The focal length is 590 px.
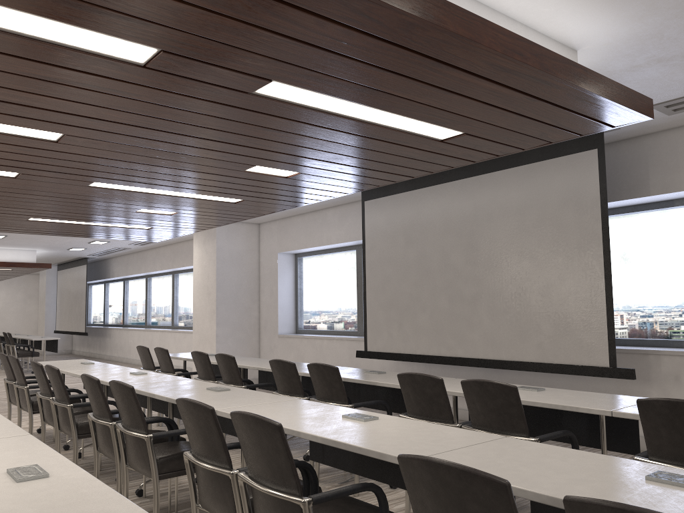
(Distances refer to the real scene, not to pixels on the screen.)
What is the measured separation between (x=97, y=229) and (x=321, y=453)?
227 inches

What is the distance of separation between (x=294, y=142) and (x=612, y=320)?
3.16 metres

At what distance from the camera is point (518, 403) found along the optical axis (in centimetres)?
313

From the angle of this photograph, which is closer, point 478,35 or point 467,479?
point 467,479

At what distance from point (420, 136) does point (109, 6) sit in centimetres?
223

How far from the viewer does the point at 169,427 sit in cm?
395

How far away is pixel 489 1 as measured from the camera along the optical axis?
3097mm

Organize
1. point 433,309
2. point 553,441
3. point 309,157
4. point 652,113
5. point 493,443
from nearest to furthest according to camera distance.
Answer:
point 493,443 → point 652,113 → point 309,157 → point 553,441 → point 433,309

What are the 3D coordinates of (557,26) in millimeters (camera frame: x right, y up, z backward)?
(1233, 1318, -3389)

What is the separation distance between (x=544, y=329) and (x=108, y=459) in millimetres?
4216

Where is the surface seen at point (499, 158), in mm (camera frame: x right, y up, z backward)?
(1621, 1007, -6079)

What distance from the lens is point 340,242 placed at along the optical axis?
356 inches

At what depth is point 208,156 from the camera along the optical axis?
4.34 metres

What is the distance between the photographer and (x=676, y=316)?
18.7ft

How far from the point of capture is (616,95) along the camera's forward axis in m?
3.32

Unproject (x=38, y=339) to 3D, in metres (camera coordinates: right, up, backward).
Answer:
(-6.82, -1.86, -13.31)

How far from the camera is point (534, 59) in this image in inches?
111

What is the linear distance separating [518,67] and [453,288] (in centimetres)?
389

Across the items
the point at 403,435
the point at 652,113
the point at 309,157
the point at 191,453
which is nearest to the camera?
the point at 403,435

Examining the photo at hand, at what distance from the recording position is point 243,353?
413 inches

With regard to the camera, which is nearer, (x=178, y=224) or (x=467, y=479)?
(x=467, y=479)

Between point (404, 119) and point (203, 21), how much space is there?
5.18 feet

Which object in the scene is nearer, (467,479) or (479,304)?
(467,479)
